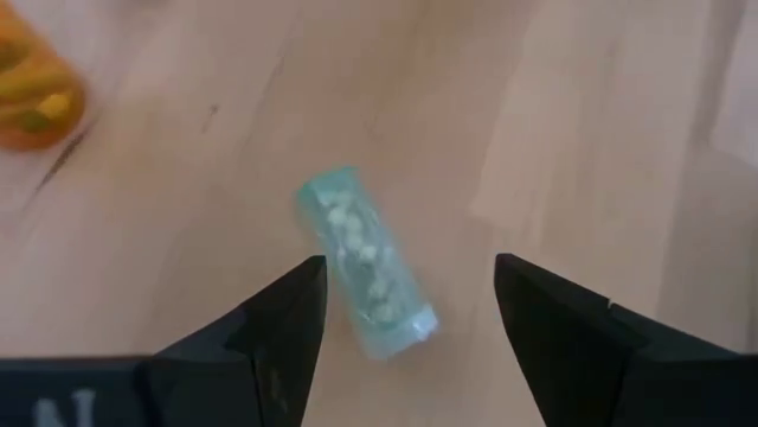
How far forward must the end effector still travel before its fingertips draw even with the bottle seen at (43,99)?
Estimated 2.8 cm.

How far is the bottle seen at (43,99) laterally from where the fingertips are?
Maybe 11.6 cm to the left.

